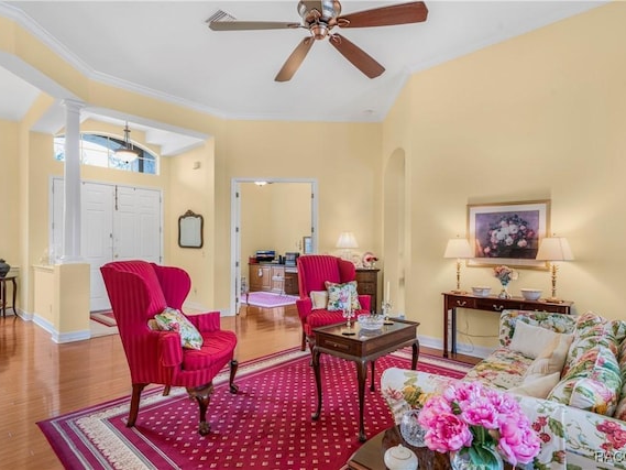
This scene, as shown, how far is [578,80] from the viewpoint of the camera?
3.35 metres

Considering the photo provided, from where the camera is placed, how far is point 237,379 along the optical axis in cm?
344

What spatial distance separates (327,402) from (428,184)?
285cm

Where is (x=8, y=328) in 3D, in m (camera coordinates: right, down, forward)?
(-4.48, 1.38, 5.45)

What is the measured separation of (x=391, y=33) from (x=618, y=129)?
2.33 meters

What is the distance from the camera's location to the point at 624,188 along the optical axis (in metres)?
3.10

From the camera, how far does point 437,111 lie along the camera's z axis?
4.39 m

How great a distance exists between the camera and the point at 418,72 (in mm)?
4555

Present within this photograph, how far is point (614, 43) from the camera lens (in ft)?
10.3

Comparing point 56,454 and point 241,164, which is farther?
point 241,164

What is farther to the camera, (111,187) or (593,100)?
(111,187)

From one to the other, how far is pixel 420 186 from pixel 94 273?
6112mm

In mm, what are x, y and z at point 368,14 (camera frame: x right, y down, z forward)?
(419, -1665, 2712)

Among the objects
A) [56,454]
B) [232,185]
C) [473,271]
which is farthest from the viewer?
[232,185]

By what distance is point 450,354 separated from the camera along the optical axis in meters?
4.05

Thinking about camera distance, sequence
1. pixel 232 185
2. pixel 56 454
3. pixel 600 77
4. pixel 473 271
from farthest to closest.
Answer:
pixel 232 185
pixel 473 271
pixel 600 77
pixel 56 454

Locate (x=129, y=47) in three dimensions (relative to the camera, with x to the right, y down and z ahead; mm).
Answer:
(-2078, -2121, 4153)

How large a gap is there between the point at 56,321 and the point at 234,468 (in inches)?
153

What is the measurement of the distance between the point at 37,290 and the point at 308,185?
579 centimetres

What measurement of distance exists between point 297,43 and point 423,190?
2286mm

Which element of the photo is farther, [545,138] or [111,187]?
[111,187]

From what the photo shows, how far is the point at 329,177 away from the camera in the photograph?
6.32 m

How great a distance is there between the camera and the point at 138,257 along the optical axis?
736cm
